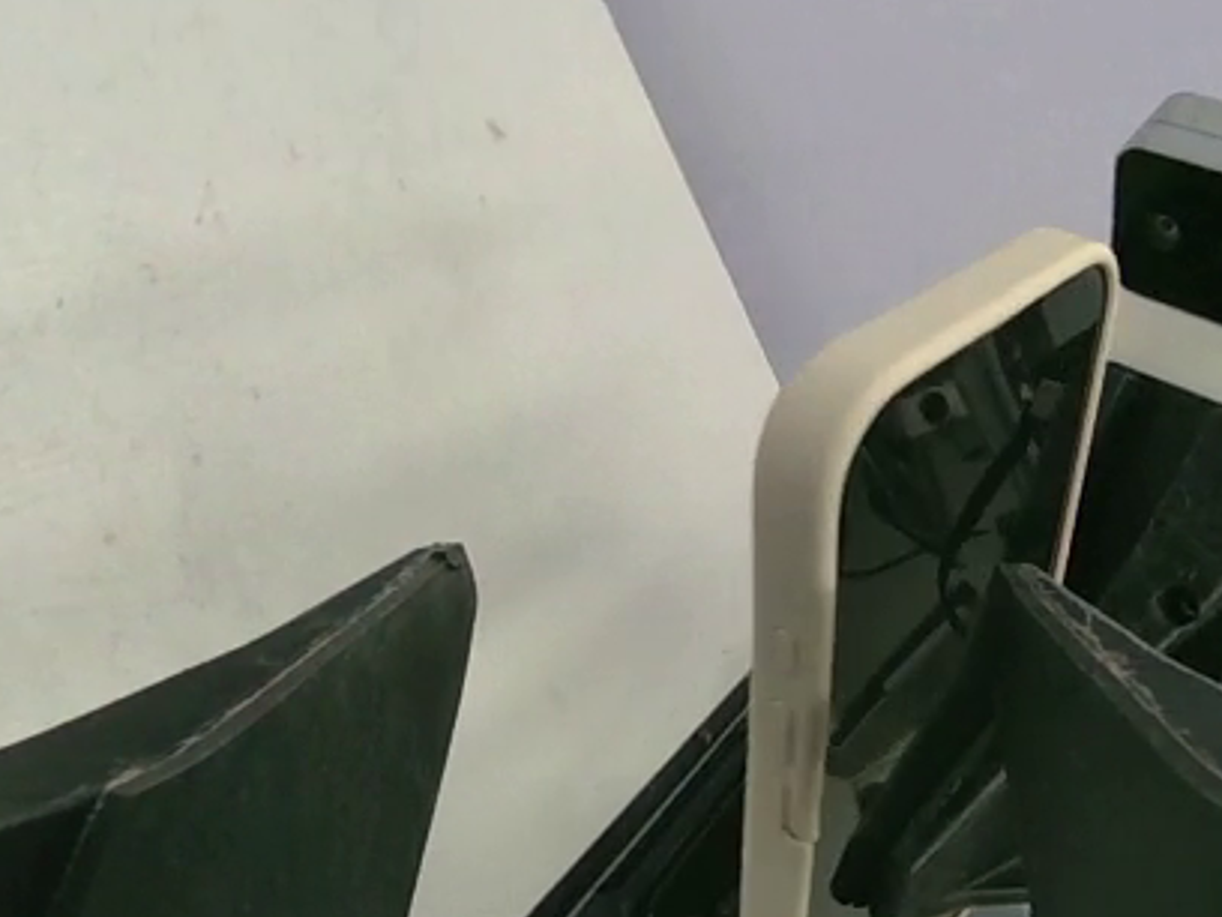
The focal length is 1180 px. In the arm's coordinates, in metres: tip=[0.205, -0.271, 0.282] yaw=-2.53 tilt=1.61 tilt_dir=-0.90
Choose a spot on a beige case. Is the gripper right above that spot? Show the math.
Beige case: at (834, 403)
Going straight down, the gripper lands at: (724, 583)
Gap right in the picture ≈ -0.016 m, after correcting for the viewing angle (in raw pixels, the point is right of the landing spot)
Gap up in the picture ≈ 0.003 m
Picture right, in the arm's axes = (cos(yaw), sin(yaw)) = (cos(-2.53), sin(-2.53)) = (-0.819, -0.574)
Picture up, in the arm's axes = (-sin(yaw), cos(yaw)) = (0.574, -0.819)
Move = gap right · picture right + gap up · picture up = -0.016 · (-0.819, -0.574) + 0.003 · (0.574, -0.819) = (0.015, 0.007) m
Goal = tip + move = (0.205, -0.271) + (0.015, 0.007) = (0.220, -0.264) m
Length of the move = √(0.015² + 0.007²) = 0.017 m
Lined up (within 0.02 m)? 0.017 < 0.02, so yes
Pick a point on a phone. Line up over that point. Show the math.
Phone: at (926, 448)
Going straight down, the gripper lands at: (724, 583)
Gap right in the picture ≈ 0.005 m
Gap up in the picture ≈ 0.012 m
Picture right, in the arm's axes = (cos(yaw), sin(yaw)) = (cos(-2.53), sin(-2.53)) = (-0.819, -0.574)
Picture up, in the arm's axes = (-sin(yaw), cos(yaw)) = (0.574, -0.819)
Move = gap right · picture right + gap up · picture up = 0.005 · (-0.819, -0.574) + 0.012 · (0.574, -0.819) = (0.003, -0.013) m
Goal = tip + move = (0.205, -0.271) + (0.003, -0.013) = (0.208, -0.284) m
Length of the move = √(0.003² + (-0.013)²) = 0.013 m
Lined up already (within 0.02 m)? 0.013 < 0.02, so yes
